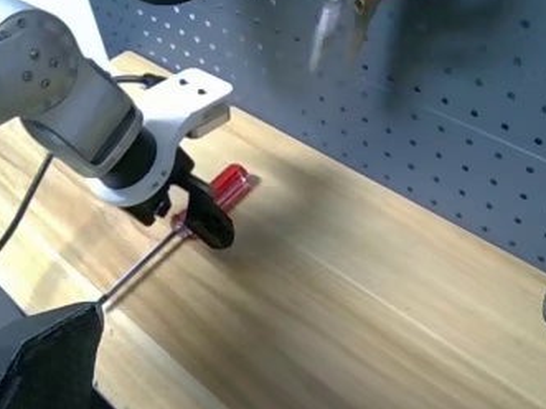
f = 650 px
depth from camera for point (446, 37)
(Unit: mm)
Approx. 448 millimeters.
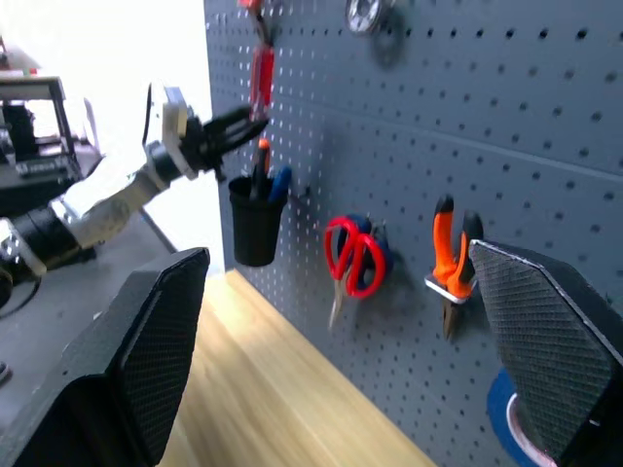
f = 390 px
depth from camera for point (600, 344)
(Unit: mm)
Approx. 61 millimeters.
